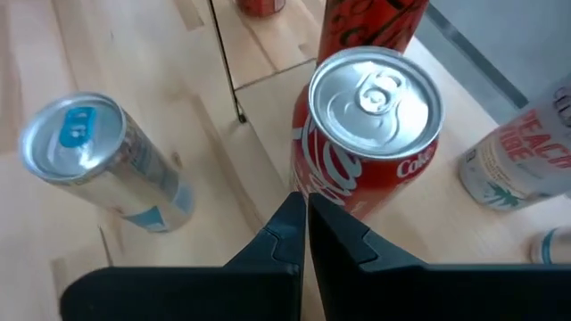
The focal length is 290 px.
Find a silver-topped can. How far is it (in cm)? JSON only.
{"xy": [87, 151], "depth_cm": 14.5}
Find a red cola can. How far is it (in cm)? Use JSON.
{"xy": [368, 126], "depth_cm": 10.9}
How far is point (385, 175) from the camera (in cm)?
11.9
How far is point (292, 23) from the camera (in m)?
0.370
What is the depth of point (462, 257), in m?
0.208
